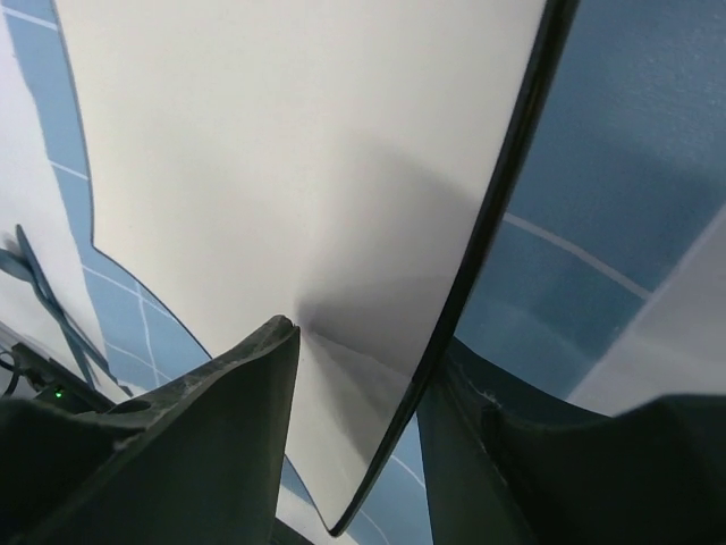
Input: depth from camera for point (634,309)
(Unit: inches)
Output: 5.4 in
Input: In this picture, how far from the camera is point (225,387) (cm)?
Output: 8.6 cm
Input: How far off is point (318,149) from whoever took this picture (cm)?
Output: 12.9 cm
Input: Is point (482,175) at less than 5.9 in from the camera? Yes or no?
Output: yes
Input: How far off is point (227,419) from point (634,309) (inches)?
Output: 5.0 in
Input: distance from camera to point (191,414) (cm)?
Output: 7.2 cm
